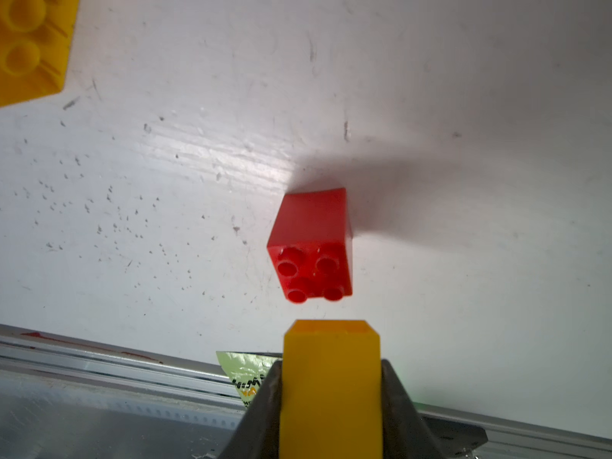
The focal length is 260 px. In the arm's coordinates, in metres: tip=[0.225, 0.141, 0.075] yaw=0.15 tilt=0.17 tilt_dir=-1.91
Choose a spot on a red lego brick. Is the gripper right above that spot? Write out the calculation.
Red lego brick: at (308, 246)
Going straight down, the gripper lands at: (332, 373)
Error right in the picture ~ -0.012 m
Error up in the picture ~ 0.032 m
Picture right, in the arm's axes = (cos(yaw), sin(yaw)) = (cos(0.15), sin(0.15)) = (0.989, 0.149)
Picture up, in the arm's axes = (-sin(yaw), cos(yaw)) = (-0.149, 0.989)
Move = error right * picture right + error up * picture up = -0.012 * (0.989, 0.149) + 0.032 * (-0.149, 0.989) = (-0.017, 0.030) m
Target = tip + move = (0.225, 0.141) + (-0.017, 0.030) = (0.208, 0.171) m
Length of the move = sqrt((-0.017)**2 + 0.030**2) = 0.034 m
Lined up (within 0.02 m)? 0.034 >= 0.02, so no
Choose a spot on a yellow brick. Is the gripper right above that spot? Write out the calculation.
Yellow brick: at (331, 359)
Going straight down, the gripper lands at: (332, 373)
Error right in the picture ~ 0.000 m
Error up in the picture ~ 0.018 m
Picture right, in the arm's axes = (cos(yaw), sin(yaw)) = (cos(0.15), sin(0.15)) = (0.989, 0.149)
Picture up, in the arm's axes = (-sin(yaw), cos(yaw)) = (-0.149, 0.989)
Move = error right * picture right + error up * picture up = 0.000 * (0.989, 0.149) + 0.018 * (-0.149, 0.989) = (-0.003, 0.018) m
Target = tip + move = (0.225, 0.141) + (-0.003, 0.018) = (0.222, 0.159) m
Length of the move = sqrt((-0.003)**2 + 0.018**2) = 0.018 m
Lined up (within 0.02 m)? 0.018 < 0.02, so yes
